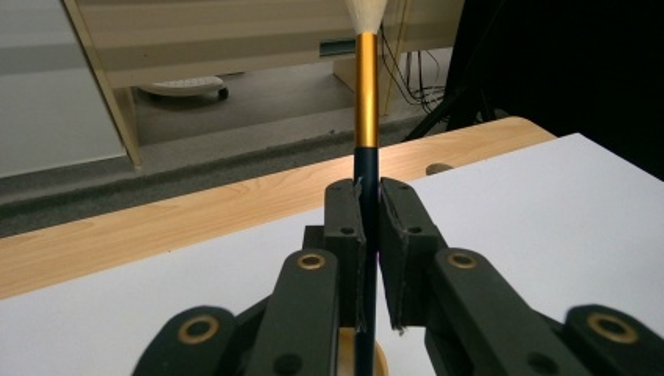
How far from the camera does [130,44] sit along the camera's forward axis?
1105 mm

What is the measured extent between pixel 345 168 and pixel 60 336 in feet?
1.086

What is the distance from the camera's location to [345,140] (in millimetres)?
1583

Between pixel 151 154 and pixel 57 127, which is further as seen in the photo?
pixel 151 154

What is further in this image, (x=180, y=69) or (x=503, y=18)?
(x=180, y=69)

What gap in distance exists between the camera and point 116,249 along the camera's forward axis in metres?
0.337

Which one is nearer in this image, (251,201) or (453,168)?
(251,201)

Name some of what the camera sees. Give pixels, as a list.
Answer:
- brush (365,101)

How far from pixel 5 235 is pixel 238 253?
122.5 centimetres

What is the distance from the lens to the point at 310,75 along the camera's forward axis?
207.9cm

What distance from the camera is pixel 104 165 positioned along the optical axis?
1.304 metres

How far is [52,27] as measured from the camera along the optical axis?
3.193 feet

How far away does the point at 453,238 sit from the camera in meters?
0.350

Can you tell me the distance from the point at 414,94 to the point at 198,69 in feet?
3.758

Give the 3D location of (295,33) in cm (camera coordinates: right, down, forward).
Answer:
(-14.5, -59.9, 131.3)

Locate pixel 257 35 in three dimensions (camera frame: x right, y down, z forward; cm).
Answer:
(-27.8, -56.8, 125.9)

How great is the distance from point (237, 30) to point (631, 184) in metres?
1.209

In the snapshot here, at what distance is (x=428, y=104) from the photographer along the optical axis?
1.890 metres
